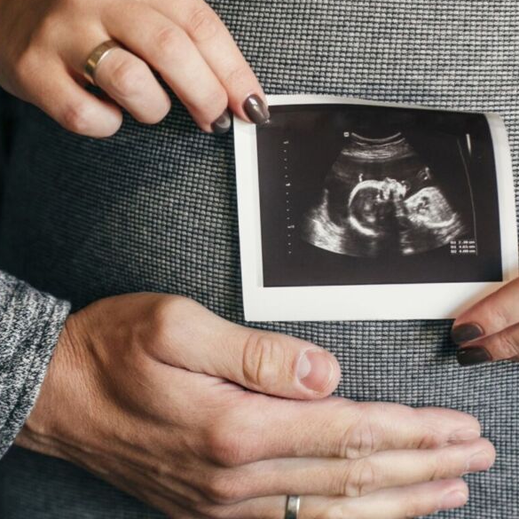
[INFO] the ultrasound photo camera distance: 45.1 cm
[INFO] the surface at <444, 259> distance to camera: 44.8 cm
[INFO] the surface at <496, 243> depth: 44.8 cm
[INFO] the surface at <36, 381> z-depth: 45.4 cm
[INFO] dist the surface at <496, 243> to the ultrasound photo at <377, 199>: 4.8 cm
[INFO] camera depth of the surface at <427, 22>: 44.9 cm
